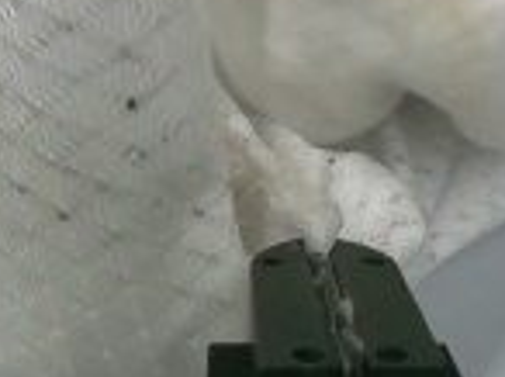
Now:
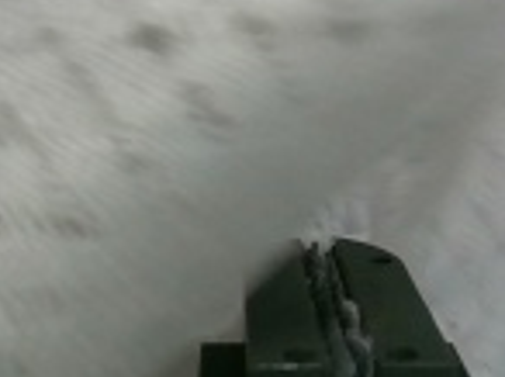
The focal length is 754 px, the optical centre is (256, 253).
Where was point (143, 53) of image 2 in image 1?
[122, 105]
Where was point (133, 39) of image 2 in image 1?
[113, 96]
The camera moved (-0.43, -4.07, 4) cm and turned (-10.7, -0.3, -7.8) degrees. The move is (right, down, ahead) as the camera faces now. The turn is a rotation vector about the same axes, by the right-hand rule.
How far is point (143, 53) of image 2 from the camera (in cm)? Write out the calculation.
Same point in image 1: (122, 105)
Lens distortion: small
With the camera's turn undone = (122, 105) rotated by (10.7, 0.3, 7.8) degrees = (151, -66)
Disparity in y = -66 - 53 = -119 px
Pixels from centre = -66 - 253 = -319 px
Depth = (focal length * move down - pixels from centre * move ahead) / disparity = (754 * (-4.07) - (-319) * 4) / (-119) = (-3068.78 - (-1276)) / (-119) = -1792.78 / (-119) = 15.1 cm
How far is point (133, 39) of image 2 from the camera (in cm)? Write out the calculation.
Same point in image 1: (113, 96)
Lens distortion: small
With the camera's turn undone = (113, 96) rotated by (10.7, 0.3, 7.8) degrees = (142, -77)
Disparity in y = -77 - 39 = -116 px
Pixels from centre = -77 - 253 = -330 px
Depth = (focal length * move down - pixels from centre * move ahead) / disparity = (754 * (-4.07) - (-330) * 4) / (-116) = (-3068.78 - (-1320)) / (-116) = -1748.78 / (-116) = 15.1 cm
